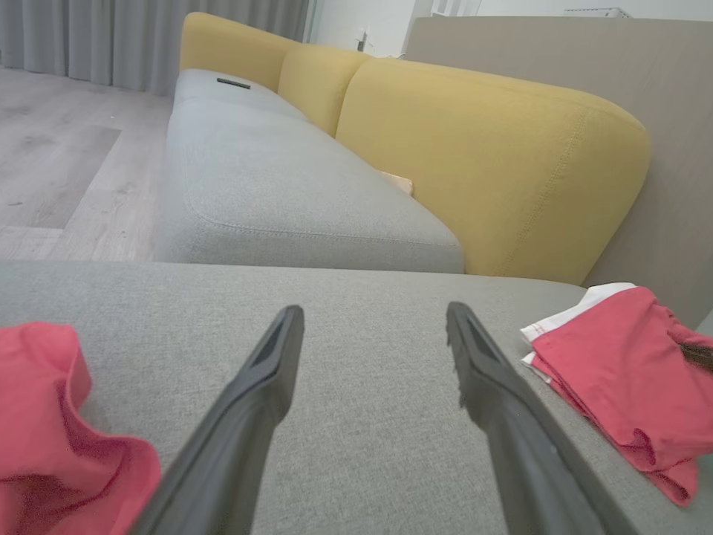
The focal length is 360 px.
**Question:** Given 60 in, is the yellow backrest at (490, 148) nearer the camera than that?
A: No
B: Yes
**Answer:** B

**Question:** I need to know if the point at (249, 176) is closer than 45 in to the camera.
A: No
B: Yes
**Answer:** B

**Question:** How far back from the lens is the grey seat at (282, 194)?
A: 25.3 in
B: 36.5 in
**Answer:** A

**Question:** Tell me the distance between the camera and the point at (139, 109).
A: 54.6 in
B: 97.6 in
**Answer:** B

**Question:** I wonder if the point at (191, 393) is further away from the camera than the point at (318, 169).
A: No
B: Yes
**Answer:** A

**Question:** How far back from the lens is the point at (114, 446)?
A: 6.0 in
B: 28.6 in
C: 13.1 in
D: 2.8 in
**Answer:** A

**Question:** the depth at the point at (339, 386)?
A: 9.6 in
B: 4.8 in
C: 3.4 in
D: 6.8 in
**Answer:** A

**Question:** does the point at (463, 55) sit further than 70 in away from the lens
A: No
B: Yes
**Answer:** A

